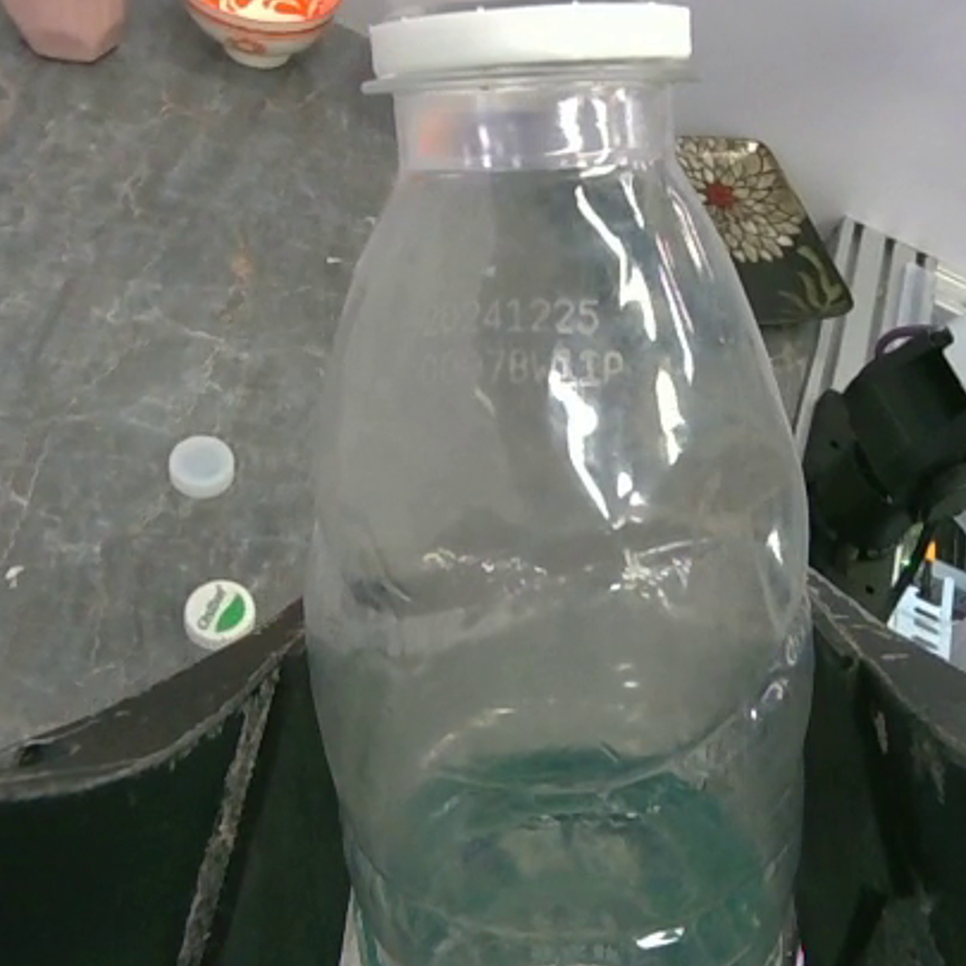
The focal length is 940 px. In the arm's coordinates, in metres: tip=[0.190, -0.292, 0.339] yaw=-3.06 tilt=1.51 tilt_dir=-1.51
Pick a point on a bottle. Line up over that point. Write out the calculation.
Bottle: pixel (559, 649)
Spot straight below the gripper: (576, 573)
Offset right in the image: about -0.015 m
Offset up in the image: about -0.038 m
Image right, in the arm's axes = (cos(yaw), sin(yaw)) = (cos(-3.06), sin(-3.06)) = (-0.997, -0.082)
Image up, in the arm's axes = (-sin(yaw), cos(yaw)) = (0.082, -0.997)
Move = offset right * image right + offset up * image up = -0.015 * (-0.997, -0.082) + (-0.038) * (0.082, -0.997) = (0.012, 0.039) m
Target = tip + move = (0.190, -0.292) + (0.012, 0.039) = (0.202, -0.253) m
Length of the move = sqrt(0.012^2 + 0.039^2) = 0.041 m
Lined up before the move (within 0.02 m)? 0.041 >= 0.02, so no
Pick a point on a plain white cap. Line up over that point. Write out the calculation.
Plain white cap: pixel (203, 466)
Spot straight below the gripper: (576, 573)
Offset right in the image: about -0.121 m
Offset up in the image: about 0.211 m
Image right, in the arm's axes = (cos(yaw), sin(yaw)) = (cos(-3.06), sin(-3.06)) = (-0.997, -0.082)
Image up, in the arm's axes = (-sin(yaw), cos(yaw)) = (0.082, -0.997)
Move = offset right * image right + offset up * image up = -0.121 * (-0.997, -0.082) + 0.211 * (0.082, -0.997) = (0.138, -0.200) m
Target = tip + move = (0.190, -0.292) + (0.138, -0.200) = (0.328, -0.492) m
Length of the move = sqrt(0.138^2 + (-0.200)^2) = 0.243 m
Lined up before the move (within 0.02 m)? 0.243 >= 0.02, so no
